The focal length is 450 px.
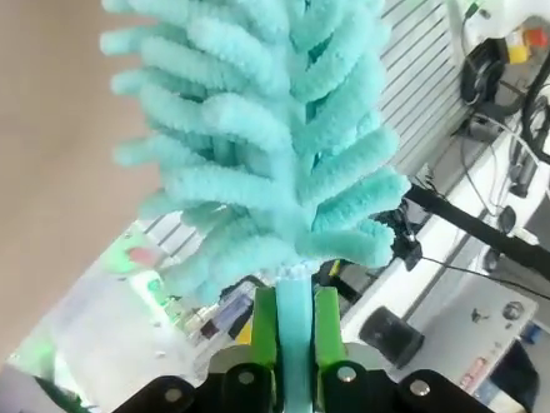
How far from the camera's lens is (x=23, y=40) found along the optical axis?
0.23 metres

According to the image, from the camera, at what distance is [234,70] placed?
103 millimetres

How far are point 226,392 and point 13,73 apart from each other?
0.771 feet

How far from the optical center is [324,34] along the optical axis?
0.10 m

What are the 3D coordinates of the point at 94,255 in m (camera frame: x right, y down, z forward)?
(-0.144, 0.039, 0.342)

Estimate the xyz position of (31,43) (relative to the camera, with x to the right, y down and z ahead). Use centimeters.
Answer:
(-14.7, -9.7, 23.4)

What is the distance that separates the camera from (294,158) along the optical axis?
112 millimetres

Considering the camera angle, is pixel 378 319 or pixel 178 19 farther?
pixel 378 319

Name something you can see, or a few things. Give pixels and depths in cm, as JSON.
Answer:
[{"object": "handle", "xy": [296, 313], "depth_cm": 12.3}]

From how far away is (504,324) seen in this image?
98.4 cm

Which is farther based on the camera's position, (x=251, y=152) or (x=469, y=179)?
(x=469, y=179)

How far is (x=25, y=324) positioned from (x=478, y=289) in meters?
1.08

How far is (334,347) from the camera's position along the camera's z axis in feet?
0.38

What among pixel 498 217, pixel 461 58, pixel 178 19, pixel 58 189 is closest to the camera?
pixel 178 19

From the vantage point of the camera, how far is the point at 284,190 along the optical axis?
11.3 centimetres

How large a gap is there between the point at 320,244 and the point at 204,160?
3.7 centimetres

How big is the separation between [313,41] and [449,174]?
876 millimetres

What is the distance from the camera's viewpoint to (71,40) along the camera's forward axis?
252 millimetres
